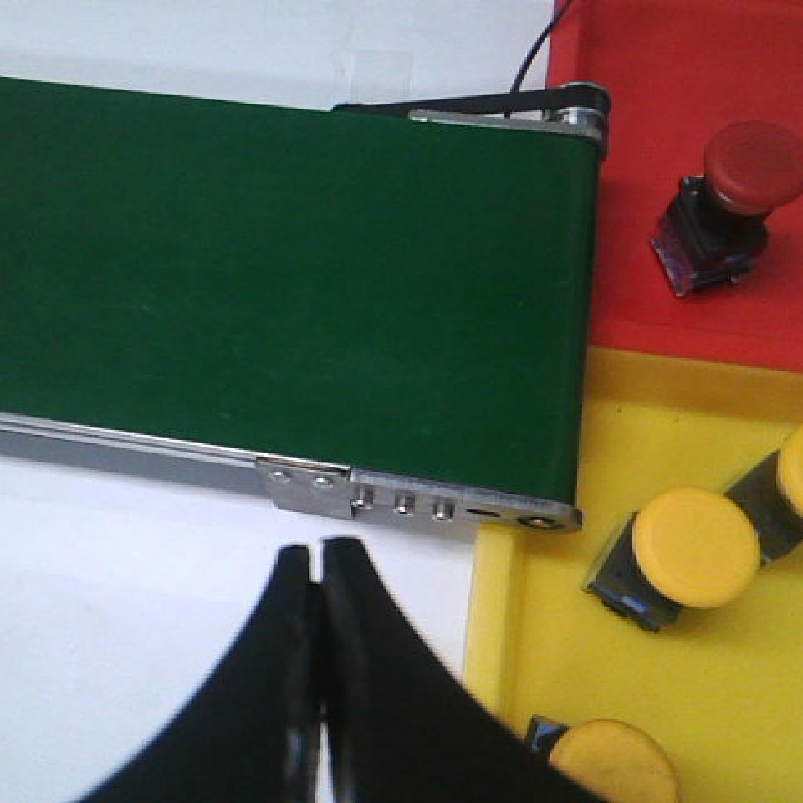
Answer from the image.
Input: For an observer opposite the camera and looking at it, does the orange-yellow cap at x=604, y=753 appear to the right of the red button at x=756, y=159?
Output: yes
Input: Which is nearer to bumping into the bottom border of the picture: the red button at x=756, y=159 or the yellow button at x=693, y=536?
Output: the yellow button
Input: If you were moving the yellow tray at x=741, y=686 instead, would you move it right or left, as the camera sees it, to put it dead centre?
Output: left
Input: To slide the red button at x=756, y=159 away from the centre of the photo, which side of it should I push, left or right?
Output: left
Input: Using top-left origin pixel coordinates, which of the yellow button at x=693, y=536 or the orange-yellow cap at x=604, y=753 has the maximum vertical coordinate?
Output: the orange-yellow cap
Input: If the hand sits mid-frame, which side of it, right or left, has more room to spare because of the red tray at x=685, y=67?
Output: left
